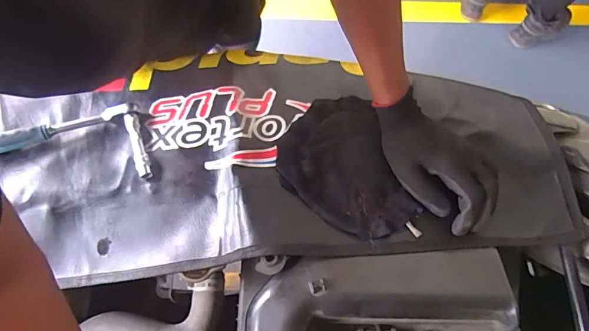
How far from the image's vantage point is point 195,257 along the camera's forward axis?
441 millimetres

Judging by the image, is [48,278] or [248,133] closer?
[48,278]

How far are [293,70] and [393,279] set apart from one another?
322 mm

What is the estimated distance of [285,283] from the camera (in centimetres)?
41.1

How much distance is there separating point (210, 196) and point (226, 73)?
18.9 cm

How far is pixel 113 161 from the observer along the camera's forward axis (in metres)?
0.489

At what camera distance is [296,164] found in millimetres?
484

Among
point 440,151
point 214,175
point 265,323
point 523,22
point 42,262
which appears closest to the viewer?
point 42,262

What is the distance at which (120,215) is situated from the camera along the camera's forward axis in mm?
467

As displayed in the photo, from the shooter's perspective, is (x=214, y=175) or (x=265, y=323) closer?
(x=265, y=323)

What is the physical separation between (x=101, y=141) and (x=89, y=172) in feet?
0.154

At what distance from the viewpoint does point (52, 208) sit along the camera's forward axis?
0.458 m

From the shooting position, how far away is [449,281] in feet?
1.366

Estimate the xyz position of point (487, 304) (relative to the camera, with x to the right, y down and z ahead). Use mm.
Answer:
(199, 143, 401)

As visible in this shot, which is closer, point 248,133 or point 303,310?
point 303,310

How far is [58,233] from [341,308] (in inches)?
13.25

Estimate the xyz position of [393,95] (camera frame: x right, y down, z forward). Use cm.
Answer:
(11.7, -8.3, 46.3)

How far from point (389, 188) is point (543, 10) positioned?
4.749ft

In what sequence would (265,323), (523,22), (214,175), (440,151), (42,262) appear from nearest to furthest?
(42,262) → (265,323) → (440,151) → (214,175) → (523,22)

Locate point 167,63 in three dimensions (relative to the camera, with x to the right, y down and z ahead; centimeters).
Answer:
(-18.6, -15.0, 57.0)

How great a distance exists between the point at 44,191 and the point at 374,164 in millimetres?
397

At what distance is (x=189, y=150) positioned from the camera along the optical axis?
499 mm

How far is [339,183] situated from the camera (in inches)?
18.58
